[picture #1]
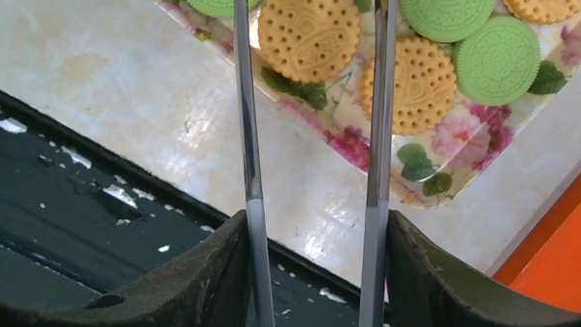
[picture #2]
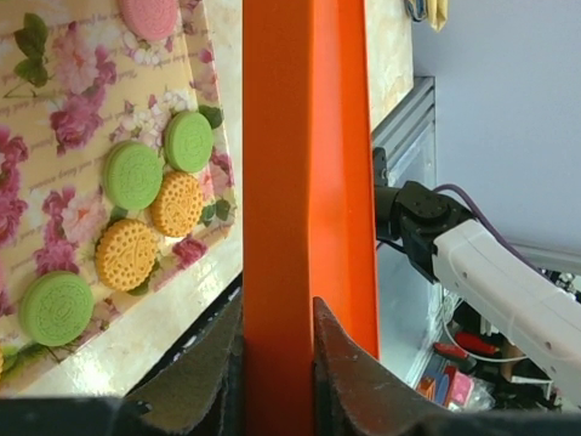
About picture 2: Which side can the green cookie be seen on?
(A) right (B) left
(B)
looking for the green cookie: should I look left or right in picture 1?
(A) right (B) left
(A)
